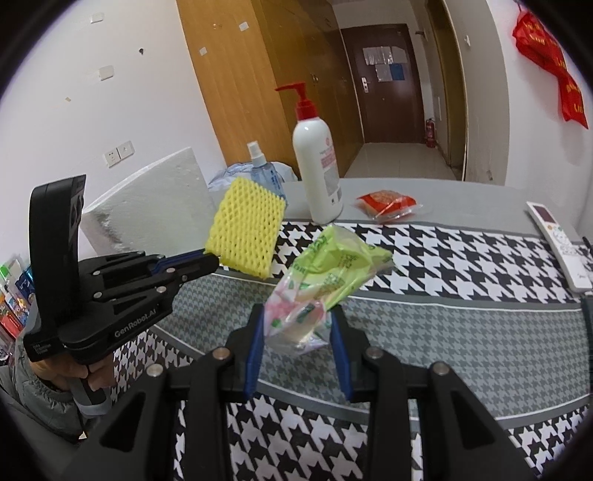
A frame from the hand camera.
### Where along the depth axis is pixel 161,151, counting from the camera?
Around 107.8 cm

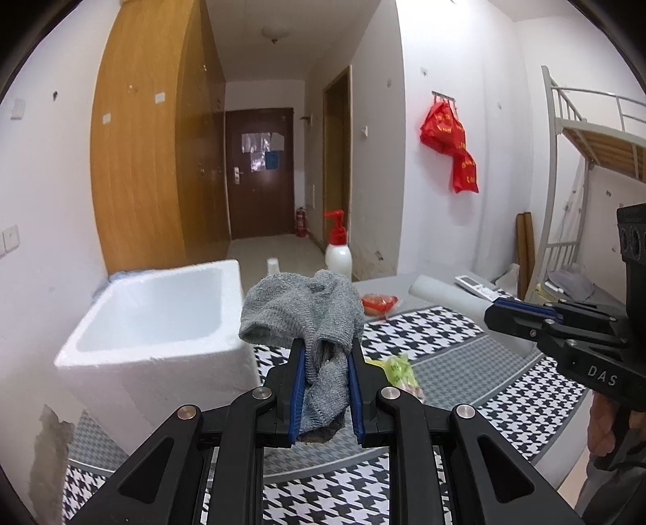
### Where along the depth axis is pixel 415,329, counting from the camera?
Around 42.6 cm

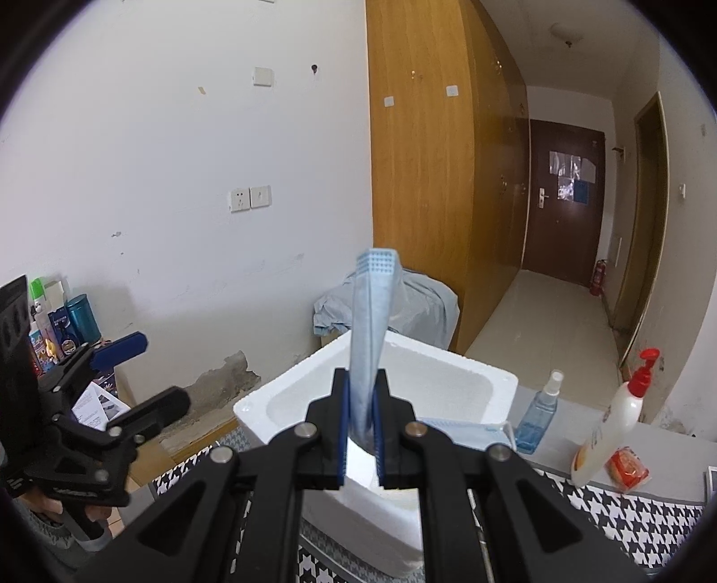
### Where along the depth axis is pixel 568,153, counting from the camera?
Around 223.6 cm

